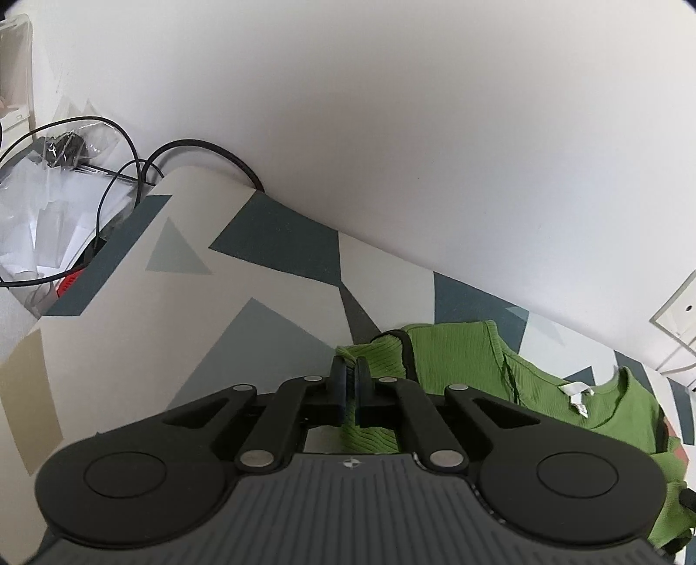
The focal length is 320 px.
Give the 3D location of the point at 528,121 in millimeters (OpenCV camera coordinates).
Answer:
(129, -119, 185)

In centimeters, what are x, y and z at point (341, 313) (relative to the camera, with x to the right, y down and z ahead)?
(-0.4, 1.7, 22.5)

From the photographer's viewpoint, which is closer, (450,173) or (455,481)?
(455,481)

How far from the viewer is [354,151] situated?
23.8cm

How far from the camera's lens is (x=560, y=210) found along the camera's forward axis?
0.729 ft

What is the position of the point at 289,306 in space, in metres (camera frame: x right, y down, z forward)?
(-0.039, 0.012, 0.217)

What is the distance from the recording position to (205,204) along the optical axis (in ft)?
0.820

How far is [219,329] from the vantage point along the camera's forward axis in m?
0.192

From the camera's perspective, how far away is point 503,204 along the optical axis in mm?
235

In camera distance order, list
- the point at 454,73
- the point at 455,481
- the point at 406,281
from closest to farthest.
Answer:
the point at 455,481 → the point at 454,73 → the point at 406,281

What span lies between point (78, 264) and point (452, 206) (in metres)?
0.307

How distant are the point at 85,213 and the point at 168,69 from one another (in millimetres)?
152

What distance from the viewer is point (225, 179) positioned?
26.9 cm

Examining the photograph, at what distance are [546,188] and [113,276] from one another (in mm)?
332

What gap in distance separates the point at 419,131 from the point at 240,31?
162mm

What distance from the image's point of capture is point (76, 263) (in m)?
0.197

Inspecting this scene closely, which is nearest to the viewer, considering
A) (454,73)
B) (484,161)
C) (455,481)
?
(455,481)

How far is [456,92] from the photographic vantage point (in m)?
0.188

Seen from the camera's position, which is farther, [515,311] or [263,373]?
[515,311]

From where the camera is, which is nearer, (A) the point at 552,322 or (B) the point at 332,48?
(B) the point at 332,48

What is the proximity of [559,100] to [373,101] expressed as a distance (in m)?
0.138

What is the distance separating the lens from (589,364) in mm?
258

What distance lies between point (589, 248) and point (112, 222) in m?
0.422
